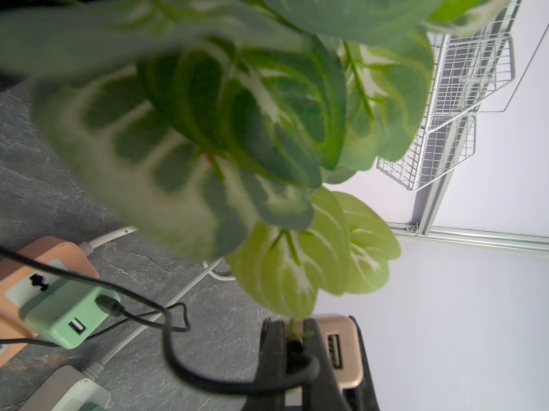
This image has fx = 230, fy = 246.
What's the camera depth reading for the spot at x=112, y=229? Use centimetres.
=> 25.7
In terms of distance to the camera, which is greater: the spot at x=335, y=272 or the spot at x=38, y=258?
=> spot at x=38, y=258
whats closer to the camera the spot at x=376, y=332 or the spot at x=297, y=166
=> spot at x=297, y=166
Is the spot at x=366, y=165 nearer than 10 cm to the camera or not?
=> yes
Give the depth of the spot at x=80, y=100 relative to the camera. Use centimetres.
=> 4.7
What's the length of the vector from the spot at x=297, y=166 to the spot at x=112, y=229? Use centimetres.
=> 26.8
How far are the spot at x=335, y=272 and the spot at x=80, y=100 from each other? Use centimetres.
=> 6.8
